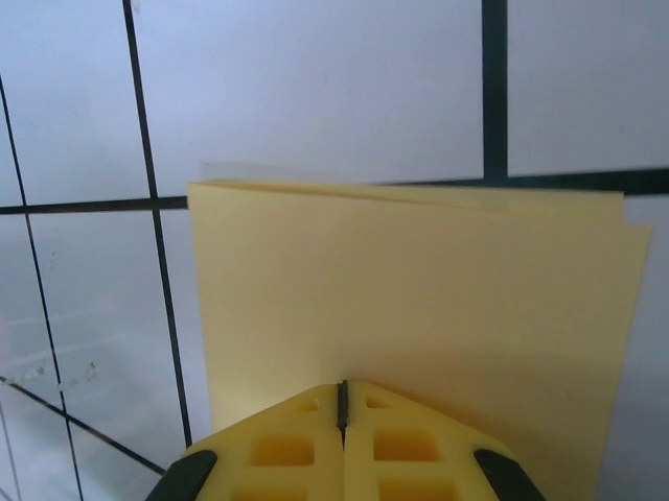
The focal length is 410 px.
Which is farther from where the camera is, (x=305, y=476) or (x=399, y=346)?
(x=399, y=346)

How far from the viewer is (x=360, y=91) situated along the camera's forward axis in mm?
80

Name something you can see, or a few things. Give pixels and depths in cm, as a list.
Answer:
- paper (418,282): 8.1 cm

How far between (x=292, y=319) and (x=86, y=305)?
11.0cm

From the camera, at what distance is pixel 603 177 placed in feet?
0.199

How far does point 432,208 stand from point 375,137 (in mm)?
18

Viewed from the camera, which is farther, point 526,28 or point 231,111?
point 231,111

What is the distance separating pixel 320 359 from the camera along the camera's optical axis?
98mm

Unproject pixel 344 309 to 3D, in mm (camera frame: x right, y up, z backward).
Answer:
(2, -12, -92)

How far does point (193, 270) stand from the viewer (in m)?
0.120

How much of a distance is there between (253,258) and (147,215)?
46mm

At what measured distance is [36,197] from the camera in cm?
17.3

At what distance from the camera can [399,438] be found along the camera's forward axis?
0.071 metres

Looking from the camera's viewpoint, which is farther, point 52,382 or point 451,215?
point 52,382

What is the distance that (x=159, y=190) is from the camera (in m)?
0.123

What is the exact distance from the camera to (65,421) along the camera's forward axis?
0.660 feet

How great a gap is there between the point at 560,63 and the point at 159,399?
0.150 metres

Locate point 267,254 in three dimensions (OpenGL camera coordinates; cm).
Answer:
(-1.7, 0.0, -10.2)
